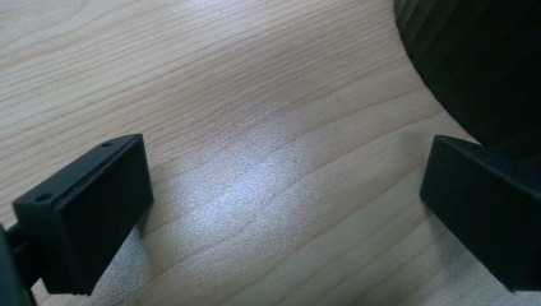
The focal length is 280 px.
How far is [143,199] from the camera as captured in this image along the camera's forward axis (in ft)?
0.279

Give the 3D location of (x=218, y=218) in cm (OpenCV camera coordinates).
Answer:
(-1.7, 2.2, 9.3)

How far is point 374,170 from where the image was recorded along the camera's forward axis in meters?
0.101

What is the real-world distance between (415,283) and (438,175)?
3.6 centimetres

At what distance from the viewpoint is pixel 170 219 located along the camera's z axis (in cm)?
9.2

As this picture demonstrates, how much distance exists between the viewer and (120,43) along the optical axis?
12.0cm

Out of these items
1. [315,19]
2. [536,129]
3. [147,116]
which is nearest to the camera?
[536,129]

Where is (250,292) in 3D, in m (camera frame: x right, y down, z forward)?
(-0.006, 0.043, 0.085)

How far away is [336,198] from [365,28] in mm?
82

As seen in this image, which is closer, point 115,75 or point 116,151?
point 116,151

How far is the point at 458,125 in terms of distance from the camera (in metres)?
0.108

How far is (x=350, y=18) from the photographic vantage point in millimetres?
129

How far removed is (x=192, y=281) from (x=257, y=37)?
3.95 inches

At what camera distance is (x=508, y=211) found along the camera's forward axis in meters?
0.060

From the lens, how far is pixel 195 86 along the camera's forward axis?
11.3 centimetres

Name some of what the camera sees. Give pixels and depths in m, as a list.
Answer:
- bin wall (485, 63): 0.088 m

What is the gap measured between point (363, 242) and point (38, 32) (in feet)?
0.523

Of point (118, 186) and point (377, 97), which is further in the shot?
point (377, 97)
